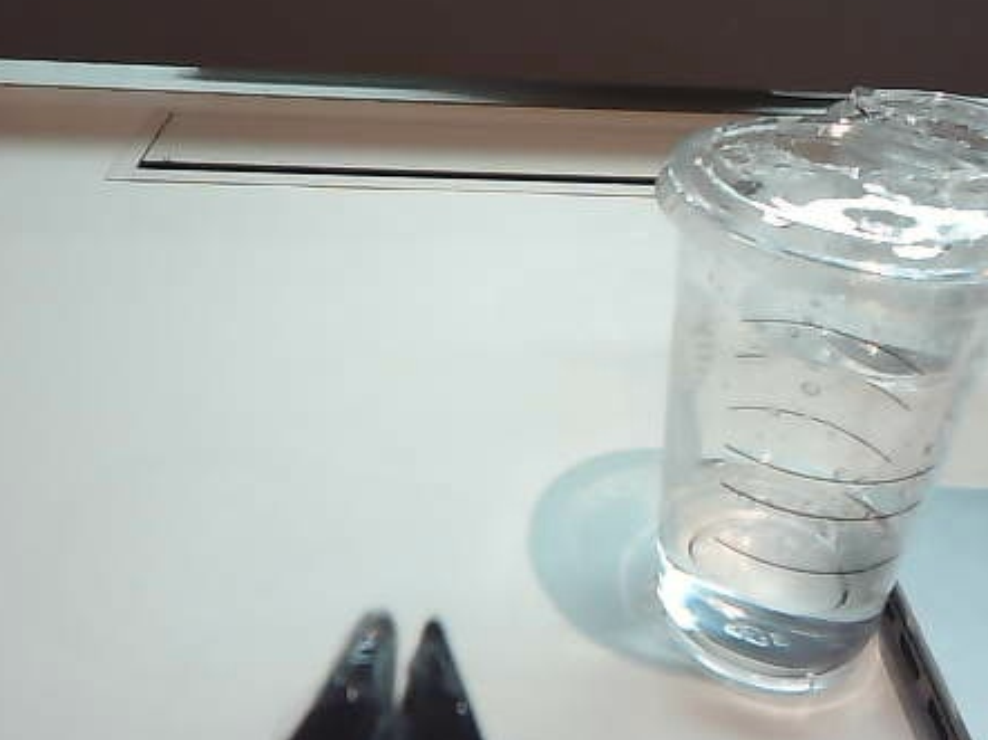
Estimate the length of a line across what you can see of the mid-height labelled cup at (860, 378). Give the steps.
Actual size ≈ 15.4 cm
Endpoints: (859, 649), (862, 115)
Size in pixels = √((862 - 859)² + (649 - 115)²) = 534 px
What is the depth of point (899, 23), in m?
0.70
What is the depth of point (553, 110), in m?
0.74
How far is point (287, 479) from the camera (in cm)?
36.5
